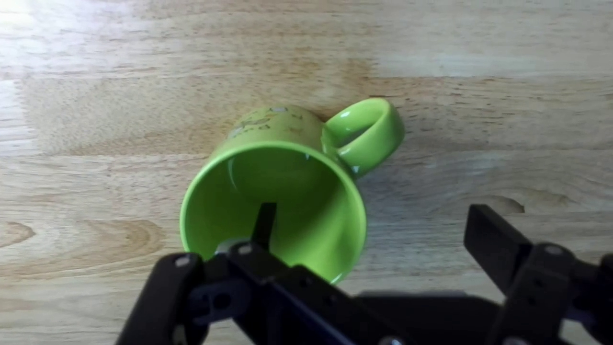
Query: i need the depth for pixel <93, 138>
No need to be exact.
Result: From the lens, pixel <93, 138> is about 24 cm away.
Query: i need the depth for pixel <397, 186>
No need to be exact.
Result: From the lens, pixel <397, 186> is about 26 cm away.
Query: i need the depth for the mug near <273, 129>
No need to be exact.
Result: From the lens, the mug near <273, 129> is about 16 cm away.
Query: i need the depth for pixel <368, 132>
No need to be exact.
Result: From the lens, pixel <368, 132> is about 16 cm away.
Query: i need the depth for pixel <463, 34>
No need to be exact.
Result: From the lens, pixel <463, 34> is about 22 cm away.
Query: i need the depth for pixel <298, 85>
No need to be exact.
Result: From the lens, pixel <298, 85> is about 23 cm away.
